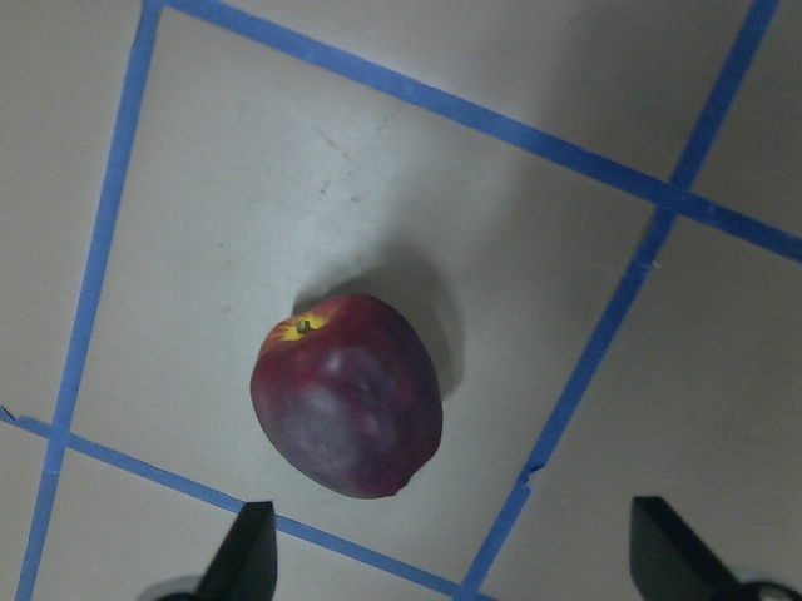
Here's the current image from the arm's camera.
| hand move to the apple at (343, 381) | Left by 4 centimetres, up by 2 centimetres, forward by 7 centimetres. |
